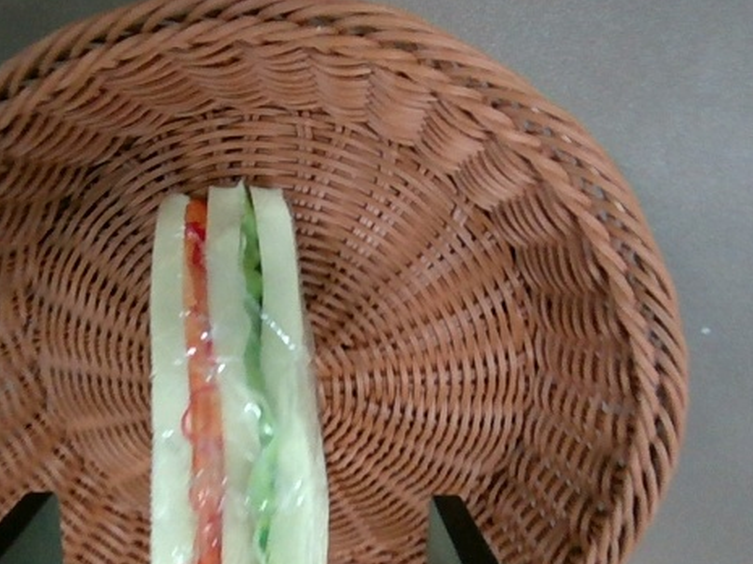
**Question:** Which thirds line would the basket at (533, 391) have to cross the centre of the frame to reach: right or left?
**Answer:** left

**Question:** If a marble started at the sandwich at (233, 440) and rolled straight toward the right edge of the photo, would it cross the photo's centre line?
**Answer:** yes

